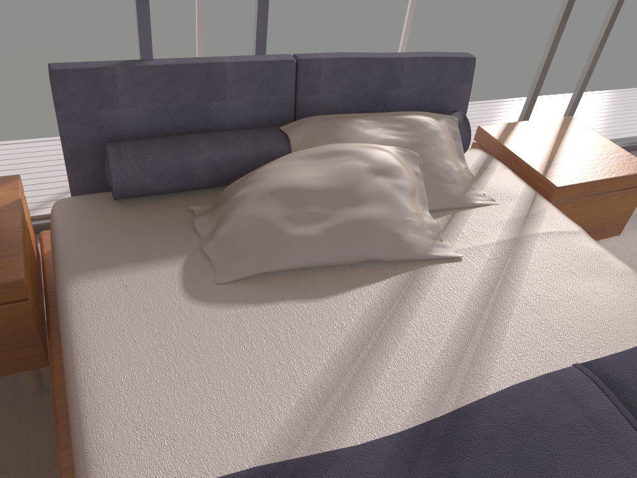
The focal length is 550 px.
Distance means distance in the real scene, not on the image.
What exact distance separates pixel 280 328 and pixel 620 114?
396cm

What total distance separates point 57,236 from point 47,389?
23.1 inches

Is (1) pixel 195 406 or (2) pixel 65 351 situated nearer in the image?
(1) pixel 195 406

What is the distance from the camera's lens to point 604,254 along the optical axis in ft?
6.48

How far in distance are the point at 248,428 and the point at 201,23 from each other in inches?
94.4

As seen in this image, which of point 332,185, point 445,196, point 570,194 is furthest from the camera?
point 570,194

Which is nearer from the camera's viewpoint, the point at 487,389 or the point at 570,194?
the point at 487,389

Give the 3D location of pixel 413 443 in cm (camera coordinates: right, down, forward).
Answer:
(22, 47, 127)

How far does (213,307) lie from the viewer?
1.55 metres

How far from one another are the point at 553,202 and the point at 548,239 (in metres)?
0.46

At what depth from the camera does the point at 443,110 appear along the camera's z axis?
7.95ft

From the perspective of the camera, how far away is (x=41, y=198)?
2.63m

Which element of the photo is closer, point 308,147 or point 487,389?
point 487,389

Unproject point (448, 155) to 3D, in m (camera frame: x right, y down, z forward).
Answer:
(0.50, -0.33, 2.15)

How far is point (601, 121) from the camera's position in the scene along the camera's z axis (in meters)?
4.20

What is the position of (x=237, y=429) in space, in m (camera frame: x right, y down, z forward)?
(-0.18, 0.43, 1.26)

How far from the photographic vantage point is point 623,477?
4.07 feet

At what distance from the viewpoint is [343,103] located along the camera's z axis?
2.20 meters

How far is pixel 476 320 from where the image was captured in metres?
1.63

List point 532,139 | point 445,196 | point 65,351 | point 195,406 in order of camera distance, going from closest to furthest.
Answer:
point 195,406 → point 65,351 → point 445,196 → point 532,139

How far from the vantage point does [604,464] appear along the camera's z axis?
1.27 m

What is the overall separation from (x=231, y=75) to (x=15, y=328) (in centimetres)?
108

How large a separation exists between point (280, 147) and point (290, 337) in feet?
2.55
